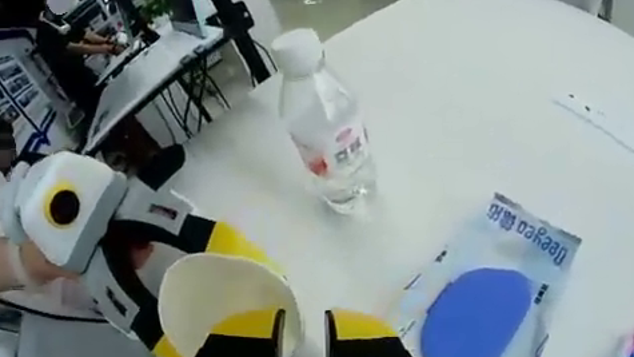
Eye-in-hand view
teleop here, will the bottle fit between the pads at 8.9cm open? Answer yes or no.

yes

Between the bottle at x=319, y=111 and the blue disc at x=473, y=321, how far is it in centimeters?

~19.2cm

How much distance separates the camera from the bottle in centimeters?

~18.2cm

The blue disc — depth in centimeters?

~16.5cm

